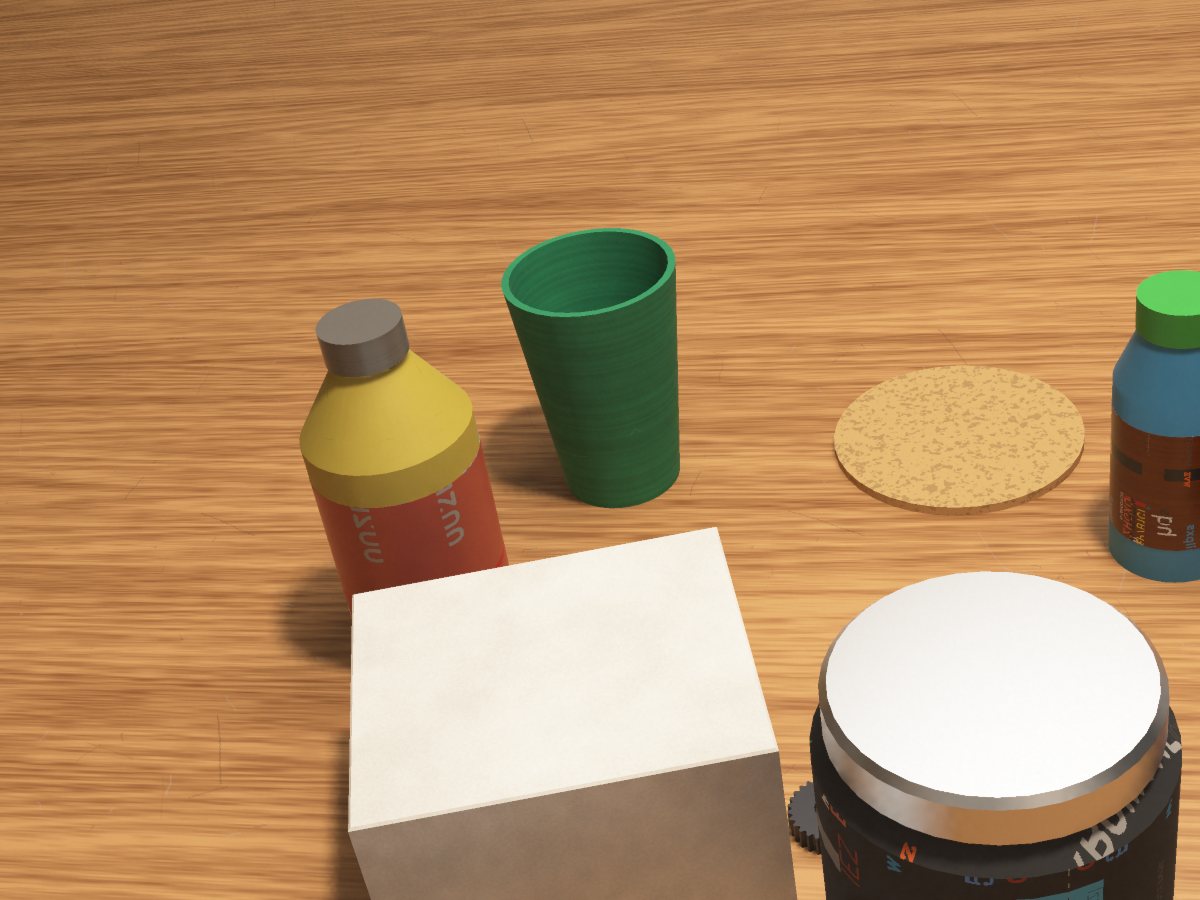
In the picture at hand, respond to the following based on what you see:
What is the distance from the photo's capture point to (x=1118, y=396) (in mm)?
599

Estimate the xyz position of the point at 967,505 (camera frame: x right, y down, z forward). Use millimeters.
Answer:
(144, 22, 673)

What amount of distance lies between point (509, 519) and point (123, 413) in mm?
232

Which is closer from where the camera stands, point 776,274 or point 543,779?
point 543,779

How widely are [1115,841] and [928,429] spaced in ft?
1.15

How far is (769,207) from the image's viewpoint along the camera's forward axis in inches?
35.79

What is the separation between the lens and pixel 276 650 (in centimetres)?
67.0

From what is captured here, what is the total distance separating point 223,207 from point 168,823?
499mm

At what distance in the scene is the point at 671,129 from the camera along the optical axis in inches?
39.65

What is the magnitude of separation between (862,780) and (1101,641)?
0.223ft

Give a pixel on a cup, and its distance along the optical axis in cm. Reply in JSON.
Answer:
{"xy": [603, 358], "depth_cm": 66.0}

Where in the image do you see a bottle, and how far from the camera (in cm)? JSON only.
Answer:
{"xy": [395, 459], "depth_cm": 58.5}

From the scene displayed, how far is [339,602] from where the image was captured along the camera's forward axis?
68.8 cm

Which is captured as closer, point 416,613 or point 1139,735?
point 1139,735

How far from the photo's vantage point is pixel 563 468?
2.353 ft

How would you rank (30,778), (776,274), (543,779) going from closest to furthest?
(543,779), (30,778), (776,274)

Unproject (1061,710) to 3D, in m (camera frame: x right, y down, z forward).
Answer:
(0.105, 0.059, 0.390)

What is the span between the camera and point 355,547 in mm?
608

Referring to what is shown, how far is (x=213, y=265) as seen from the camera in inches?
37.45
